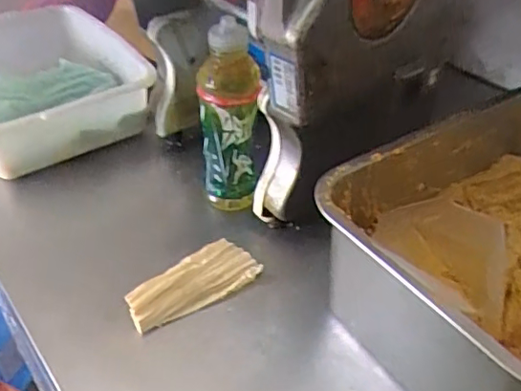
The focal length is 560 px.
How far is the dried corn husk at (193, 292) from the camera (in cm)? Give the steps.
Opposite edges: (131, 317), (249, 253)
Real span: about 14.1 cm
Span in pixels = sqrt((249 - 131)^2 + (317 - 253)^2) = 134 px
Distance from the camera = focal length * real span / span in pixels = 560 * 14.1 / 134 = 58.9 cm
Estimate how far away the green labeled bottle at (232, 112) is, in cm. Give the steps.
Opposite edges: (227, 15), (227, 210)
Real span: about 22.6 cm
Span in pixels = 210 - 15 = 195 px
Distance from the camera = focal length * real span / span in pixels = 560 * 22.6 / 195 = 64.9 cm
